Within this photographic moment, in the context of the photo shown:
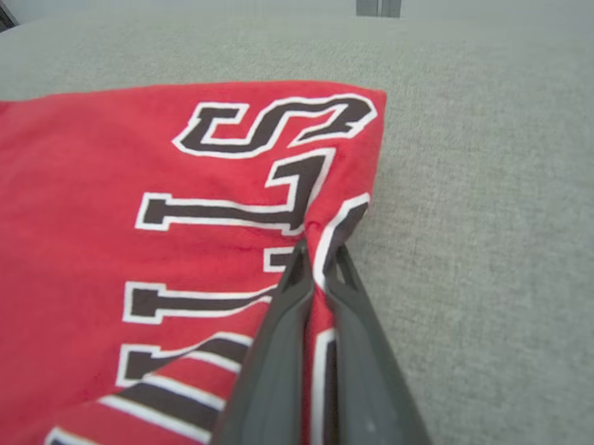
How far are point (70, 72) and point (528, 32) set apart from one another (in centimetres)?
35.7

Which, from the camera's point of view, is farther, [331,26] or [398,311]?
[331,26]

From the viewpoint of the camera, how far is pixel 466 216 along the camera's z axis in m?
0.121

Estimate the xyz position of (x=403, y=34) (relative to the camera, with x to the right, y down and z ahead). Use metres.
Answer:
(0.080, -0.141, 0.222)

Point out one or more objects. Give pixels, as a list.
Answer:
- cloth [67,247]

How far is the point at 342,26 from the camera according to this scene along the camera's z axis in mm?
241

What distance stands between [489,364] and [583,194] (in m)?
0.088

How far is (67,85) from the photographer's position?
0.232 meters

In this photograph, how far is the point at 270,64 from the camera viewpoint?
0.210 metres

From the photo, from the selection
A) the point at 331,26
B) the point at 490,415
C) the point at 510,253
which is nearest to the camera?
the point at 490,415

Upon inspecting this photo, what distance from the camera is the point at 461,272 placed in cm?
10.9

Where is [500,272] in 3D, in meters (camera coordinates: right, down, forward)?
(0.074, 0.018, 0.107)

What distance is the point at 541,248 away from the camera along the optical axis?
11.0cm

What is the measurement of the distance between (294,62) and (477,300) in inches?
7.29

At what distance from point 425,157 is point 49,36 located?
0.399 meters

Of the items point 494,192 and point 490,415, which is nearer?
point 490,415

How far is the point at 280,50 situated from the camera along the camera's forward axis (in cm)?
22.2

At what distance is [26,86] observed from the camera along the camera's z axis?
0.242 m
